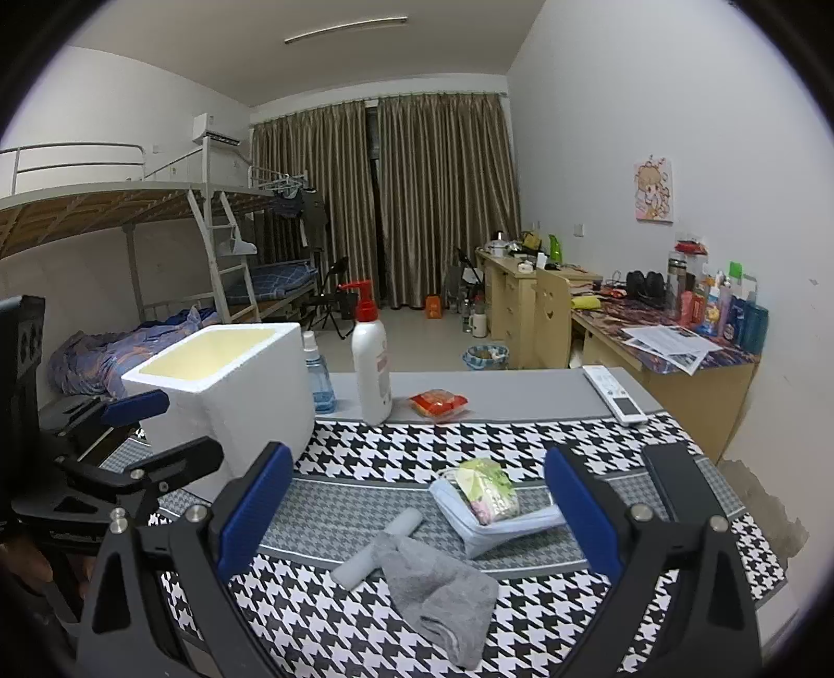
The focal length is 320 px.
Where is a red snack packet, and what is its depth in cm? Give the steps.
Location: (438, 404)
Edge pixels: (410, 404), (466, 404)
Span in pixels = 466 - 410 = 56 px
True span ≈ 8.4 cm
Distance = focal length * true span / span in pixels = 320 * 8.4 / 56 = 48.0 cm
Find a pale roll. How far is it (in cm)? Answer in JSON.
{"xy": [357, 568], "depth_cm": 22.6}
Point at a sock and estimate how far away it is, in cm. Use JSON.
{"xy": [443, 589], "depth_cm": 20.1}
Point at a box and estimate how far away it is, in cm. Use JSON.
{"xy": [229, 396], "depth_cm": 24.7}
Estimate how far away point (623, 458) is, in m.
0.331
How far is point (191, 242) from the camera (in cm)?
247.7
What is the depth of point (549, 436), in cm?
39.3
